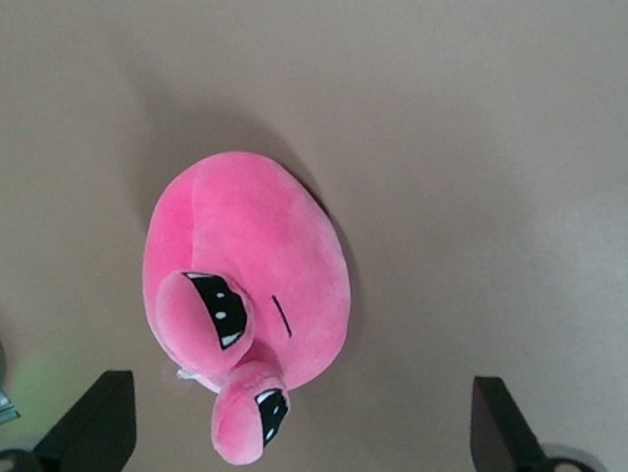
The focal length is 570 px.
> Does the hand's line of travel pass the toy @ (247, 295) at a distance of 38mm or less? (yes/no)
No.
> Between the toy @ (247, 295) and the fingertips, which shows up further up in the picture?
The toy @ (247, 295).
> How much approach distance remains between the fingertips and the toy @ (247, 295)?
196mm.
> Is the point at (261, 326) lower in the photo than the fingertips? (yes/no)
No.
